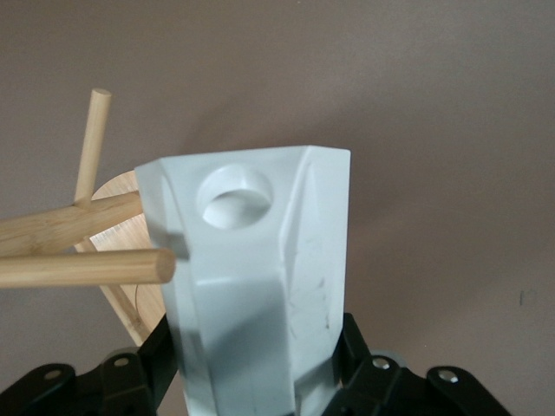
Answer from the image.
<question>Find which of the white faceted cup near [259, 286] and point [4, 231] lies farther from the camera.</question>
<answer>point [4, 231]</answer>
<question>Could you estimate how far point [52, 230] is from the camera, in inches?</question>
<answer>around 6 inches</answer>
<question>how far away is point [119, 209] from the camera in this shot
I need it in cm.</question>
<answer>around 27 centimeters</answer>
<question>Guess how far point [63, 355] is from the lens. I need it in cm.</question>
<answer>around 36 centimeters</answer>
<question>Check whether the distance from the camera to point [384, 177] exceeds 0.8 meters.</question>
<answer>no</answer>
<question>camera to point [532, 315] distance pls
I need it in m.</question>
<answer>around 0.45 meters</answer>
